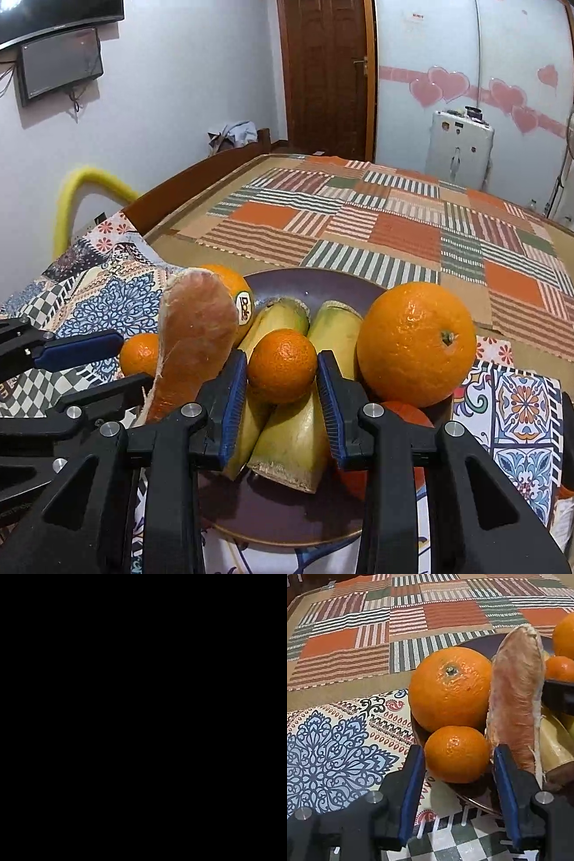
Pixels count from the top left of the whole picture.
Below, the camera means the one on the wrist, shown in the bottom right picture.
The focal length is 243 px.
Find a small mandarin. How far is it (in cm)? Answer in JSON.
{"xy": [457, 754], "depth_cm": 12.1}
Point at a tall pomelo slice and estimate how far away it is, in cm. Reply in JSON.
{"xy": [518, 704], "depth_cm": 11.8}
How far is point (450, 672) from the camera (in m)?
0.150
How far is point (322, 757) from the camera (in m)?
0.175
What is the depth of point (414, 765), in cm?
10.1
